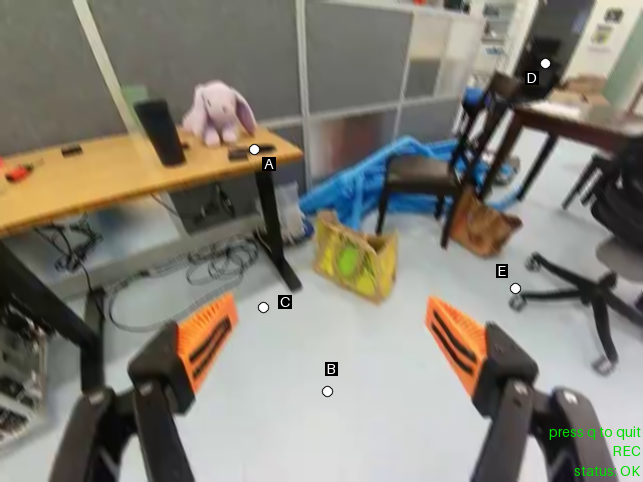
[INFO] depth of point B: 91.5 cm
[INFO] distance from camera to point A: 86.3 cm
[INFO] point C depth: 120.0 cm
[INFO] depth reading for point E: 130.5 cm
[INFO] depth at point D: 509.8 cm
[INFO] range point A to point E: 147.1 cm
